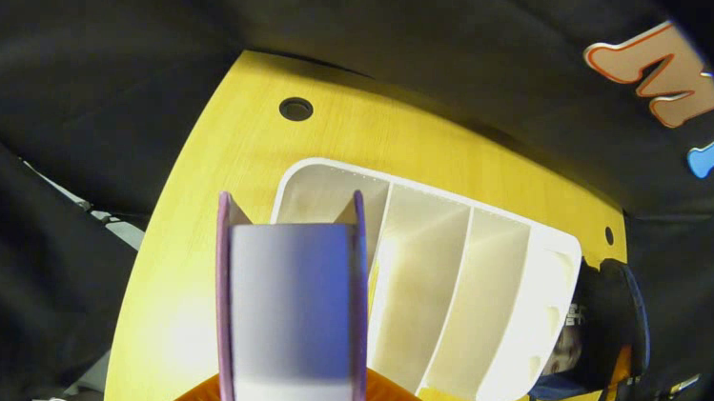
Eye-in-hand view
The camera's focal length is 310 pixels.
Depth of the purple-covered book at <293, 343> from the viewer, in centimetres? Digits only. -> 6.9
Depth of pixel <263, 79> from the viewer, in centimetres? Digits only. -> 44.3
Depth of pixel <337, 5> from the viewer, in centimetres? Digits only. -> 28.0
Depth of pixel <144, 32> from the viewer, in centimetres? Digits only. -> 26.6
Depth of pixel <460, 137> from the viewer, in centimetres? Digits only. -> 55.3
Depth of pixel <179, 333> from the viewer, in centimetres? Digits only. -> 27.4
